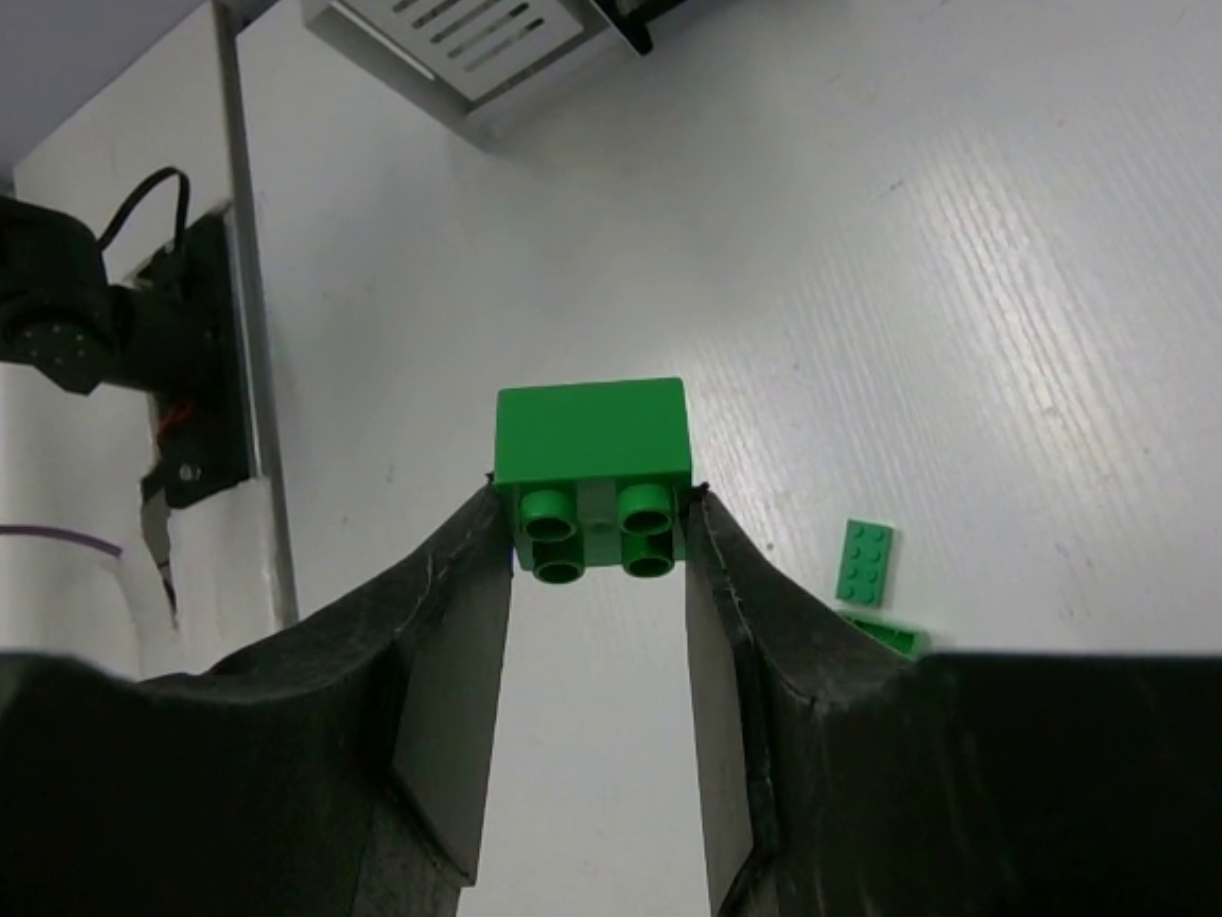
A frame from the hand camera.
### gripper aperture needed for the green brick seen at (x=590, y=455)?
1.2 inches.

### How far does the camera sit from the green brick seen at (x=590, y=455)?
5.3 inches.

